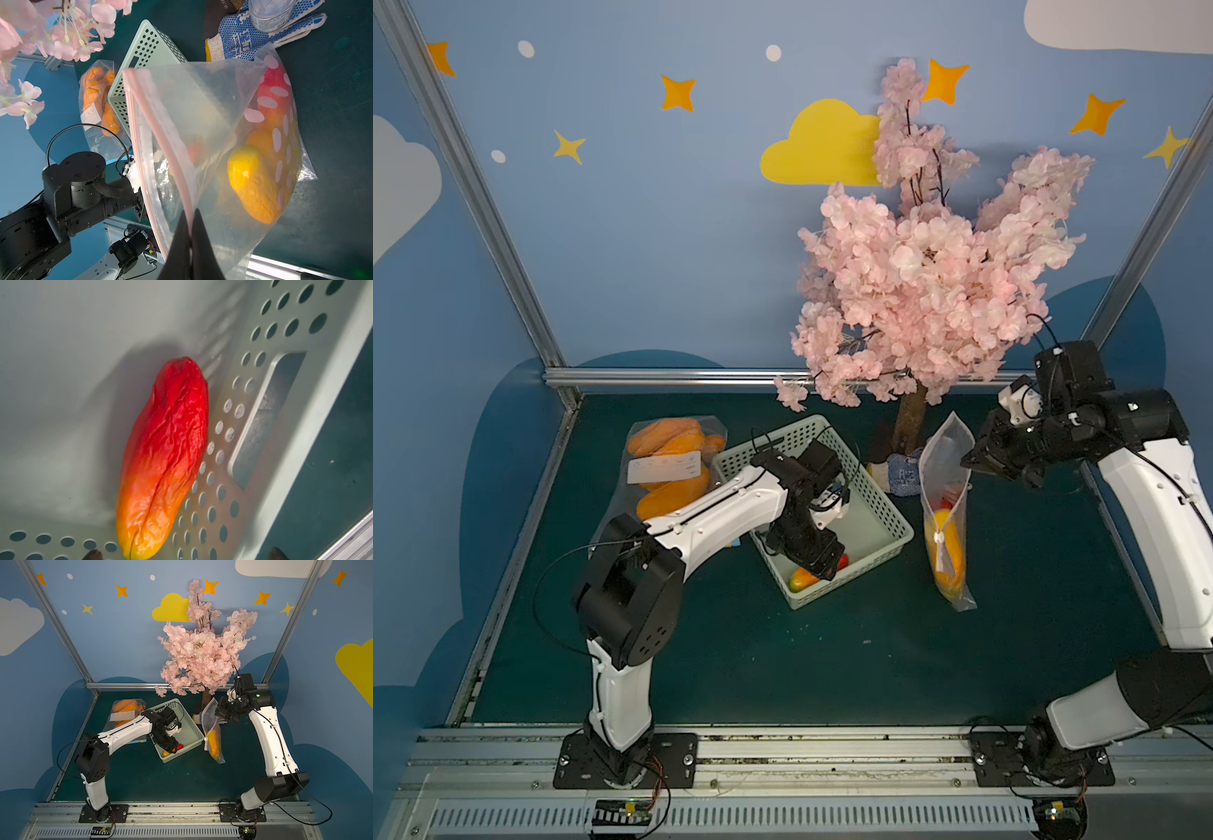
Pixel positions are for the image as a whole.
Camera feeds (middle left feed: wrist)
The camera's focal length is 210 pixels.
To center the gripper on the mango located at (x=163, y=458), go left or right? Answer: Left
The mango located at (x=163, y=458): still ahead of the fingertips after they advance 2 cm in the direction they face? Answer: Yes
